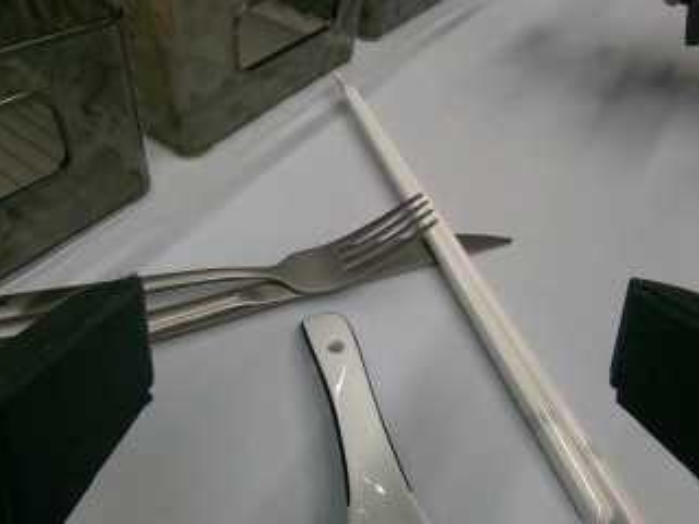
[INFO] real distance the spoon handle at (357,415) to the fork at (313,267) (centimeters): 6.3
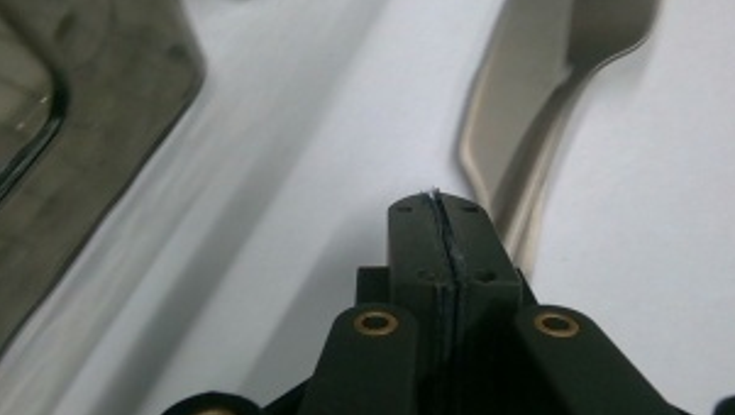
[INFO] real distance the knife at (509,137) to the surface at (516,113) (centimeters): 0.7
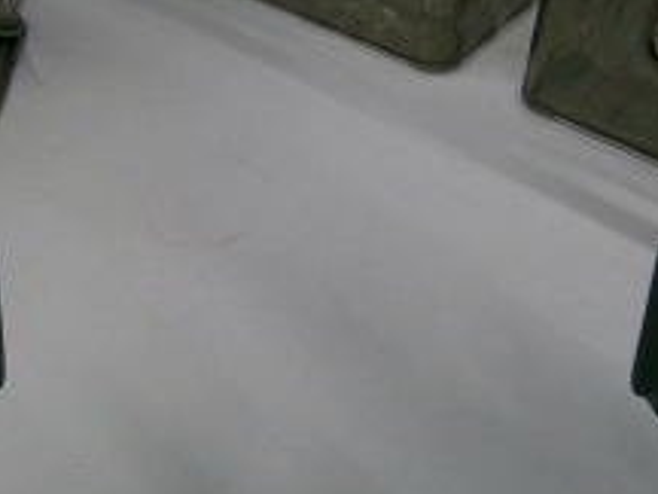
[INFO] real distance the surface at (626,233) to the surface at (86,111) (centimeters): 18.1
